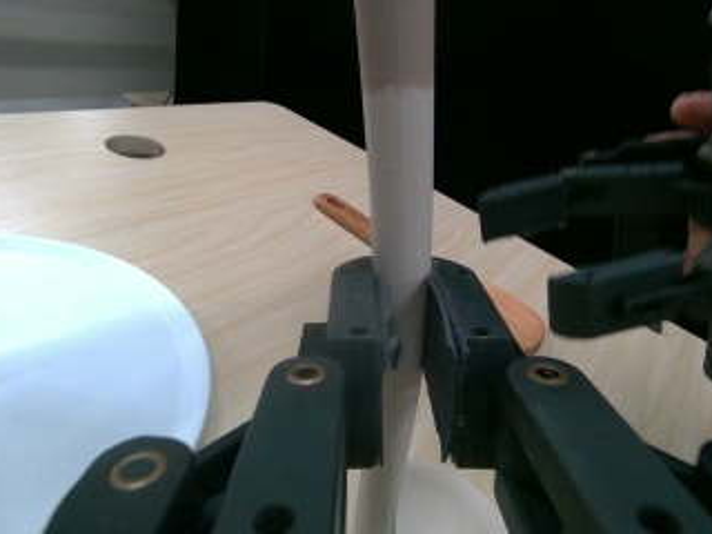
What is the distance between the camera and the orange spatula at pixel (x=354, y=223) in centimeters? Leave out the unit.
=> 40.7
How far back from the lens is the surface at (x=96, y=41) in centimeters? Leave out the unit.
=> 143.0
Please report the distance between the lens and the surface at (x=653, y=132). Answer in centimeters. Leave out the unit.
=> 98.2
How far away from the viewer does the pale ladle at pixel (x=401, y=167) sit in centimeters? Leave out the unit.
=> 8.0
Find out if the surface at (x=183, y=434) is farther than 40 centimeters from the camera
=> no
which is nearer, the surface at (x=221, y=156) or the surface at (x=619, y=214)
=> surface at (x=619, y=214)
